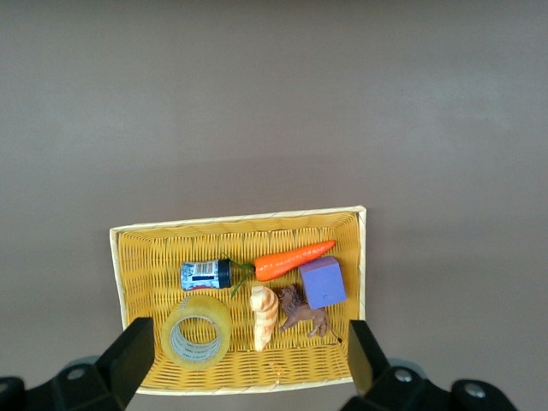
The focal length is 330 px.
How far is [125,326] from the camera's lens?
1.700 feet

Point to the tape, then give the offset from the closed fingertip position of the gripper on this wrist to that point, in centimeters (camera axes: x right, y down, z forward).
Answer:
[197,306], offset (-11.6, 10.0, 36.8)

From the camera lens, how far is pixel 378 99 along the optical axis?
543 millimetres

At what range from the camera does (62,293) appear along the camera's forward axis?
567 millimetres

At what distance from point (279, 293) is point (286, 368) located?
126mm

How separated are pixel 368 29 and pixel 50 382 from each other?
0.588 m

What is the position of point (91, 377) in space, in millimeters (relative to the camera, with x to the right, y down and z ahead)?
(-59, 55, 105)

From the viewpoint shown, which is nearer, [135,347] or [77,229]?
[135,347]

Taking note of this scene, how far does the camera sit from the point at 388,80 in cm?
54.0

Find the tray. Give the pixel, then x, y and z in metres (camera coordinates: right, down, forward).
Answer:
(241,221), at (-0.053, 0.022, 0.503)

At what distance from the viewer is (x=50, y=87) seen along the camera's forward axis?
1.716ft

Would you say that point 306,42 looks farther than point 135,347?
Yes

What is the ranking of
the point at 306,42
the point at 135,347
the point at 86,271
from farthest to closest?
the point at 86,271 > the point at 306,42 > the point at 135,347

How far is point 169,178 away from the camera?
548mm

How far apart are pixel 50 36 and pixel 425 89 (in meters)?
0.603

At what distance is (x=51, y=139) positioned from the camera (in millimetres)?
534

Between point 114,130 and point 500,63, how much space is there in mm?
644

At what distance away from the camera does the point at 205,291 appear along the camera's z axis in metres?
0.575

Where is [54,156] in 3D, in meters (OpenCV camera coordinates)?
(-0.363, -0.083, 0.537)
